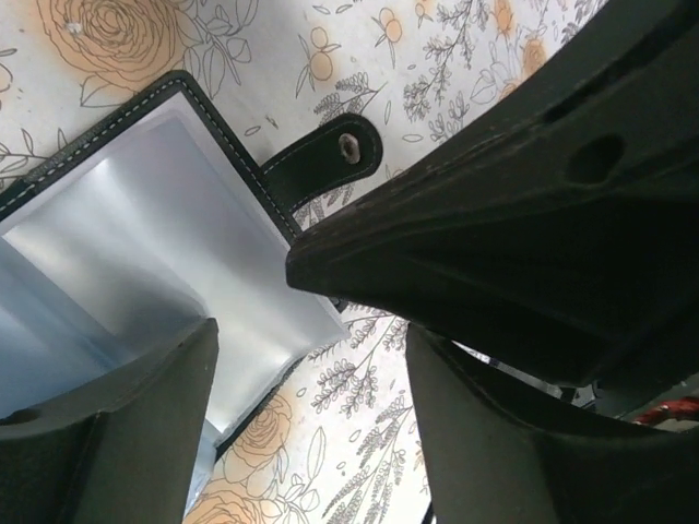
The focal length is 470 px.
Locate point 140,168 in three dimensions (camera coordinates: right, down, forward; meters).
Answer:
(-0.063, -0.028, 0.138)

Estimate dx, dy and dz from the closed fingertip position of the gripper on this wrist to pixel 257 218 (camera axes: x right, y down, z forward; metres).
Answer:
(-0.020, -0.035, 0.010)

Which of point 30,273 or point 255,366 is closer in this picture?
point 30,273

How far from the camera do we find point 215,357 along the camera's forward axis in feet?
0.492

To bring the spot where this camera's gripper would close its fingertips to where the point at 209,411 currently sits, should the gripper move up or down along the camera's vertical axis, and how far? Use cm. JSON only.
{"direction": "down", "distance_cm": 2.9}

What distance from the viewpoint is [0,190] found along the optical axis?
0.381 feet

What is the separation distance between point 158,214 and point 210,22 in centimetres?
6.7

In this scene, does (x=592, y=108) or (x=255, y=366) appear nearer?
(x=592, y=108)

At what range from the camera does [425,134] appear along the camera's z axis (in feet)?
0.740

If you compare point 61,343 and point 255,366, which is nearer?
point 61,343

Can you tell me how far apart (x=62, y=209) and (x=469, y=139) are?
4.26 inches

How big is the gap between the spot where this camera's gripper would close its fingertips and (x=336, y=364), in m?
0.049

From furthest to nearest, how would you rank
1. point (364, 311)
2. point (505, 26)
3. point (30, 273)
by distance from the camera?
point (505, 26), point (364, 311), point (30, 273)

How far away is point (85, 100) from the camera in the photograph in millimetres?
129

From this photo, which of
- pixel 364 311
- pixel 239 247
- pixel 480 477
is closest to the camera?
pixel 480 477

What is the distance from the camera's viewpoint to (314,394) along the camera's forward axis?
0.184 metres

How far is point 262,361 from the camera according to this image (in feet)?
0.540

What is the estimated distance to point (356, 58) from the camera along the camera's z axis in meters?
0.196

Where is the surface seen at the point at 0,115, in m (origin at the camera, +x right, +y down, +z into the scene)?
(-0.091, -0.038, 0.116)

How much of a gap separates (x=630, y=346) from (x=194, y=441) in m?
0.107

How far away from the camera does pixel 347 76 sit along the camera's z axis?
7.62 inches

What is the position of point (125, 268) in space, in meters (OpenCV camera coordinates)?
(-0.067, 0.002, 0.136)

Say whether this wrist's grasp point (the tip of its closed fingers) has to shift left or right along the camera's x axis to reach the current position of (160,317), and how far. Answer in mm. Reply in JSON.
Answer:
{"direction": "left", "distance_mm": 47}

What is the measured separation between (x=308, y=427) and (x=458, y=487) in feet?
0.305

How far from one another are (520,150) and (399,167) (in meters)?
0.128

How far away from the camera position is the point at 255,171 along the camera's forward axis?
15.6 centimetres
